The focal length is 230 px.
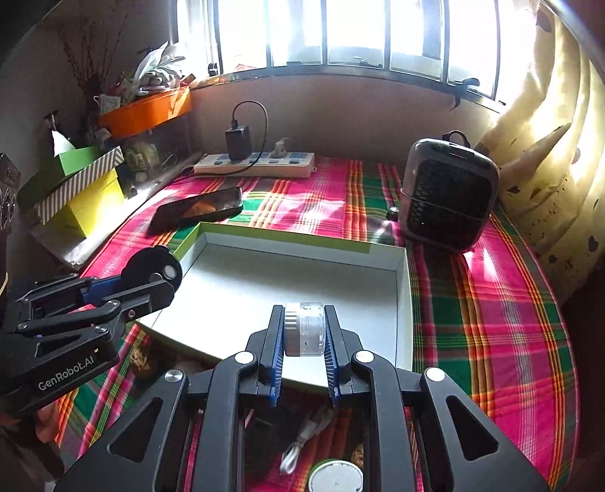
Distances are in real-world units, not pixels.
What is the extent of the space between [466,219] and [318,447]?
27.2 cm

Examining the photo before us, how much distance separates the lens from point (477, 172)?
18.6cm

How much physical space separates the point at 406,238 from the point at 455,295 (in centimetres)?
10.1

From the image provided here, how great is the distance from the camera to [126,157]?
468mm

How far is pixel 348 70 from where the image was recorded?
0.39 m

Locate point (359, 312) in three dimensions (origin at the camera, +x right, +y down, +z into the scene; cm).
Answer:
(5.5, 5.5, 21.2)

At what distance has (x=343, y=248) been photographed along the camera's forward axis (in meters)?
0.24

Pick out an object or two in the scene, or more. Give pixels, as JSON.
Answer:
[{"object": "clear round puck", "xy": [304, 329]}]

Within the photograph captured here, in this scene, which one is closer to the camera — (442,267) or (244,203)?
(442,267)

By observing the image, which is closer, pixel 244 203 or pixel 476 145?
pixel 244 203

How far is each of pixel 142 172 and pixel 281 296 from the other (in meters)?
0.54

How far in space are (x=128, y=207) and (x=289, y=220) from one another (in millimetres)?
373

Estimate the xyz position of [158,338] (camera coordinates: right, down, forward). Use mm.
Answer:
(-138, 81, 183)

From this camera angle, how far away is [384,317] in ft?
0.67

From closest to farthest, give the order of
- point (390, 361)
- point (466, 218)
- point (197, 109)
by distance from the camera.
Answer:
point (390, 361) < point (466, 218) < point (197, 109)

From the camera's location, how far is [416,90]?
14.61 inches

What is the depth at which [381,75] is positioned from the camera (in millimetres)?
378

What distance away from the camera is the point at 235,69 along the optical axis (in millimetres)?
460
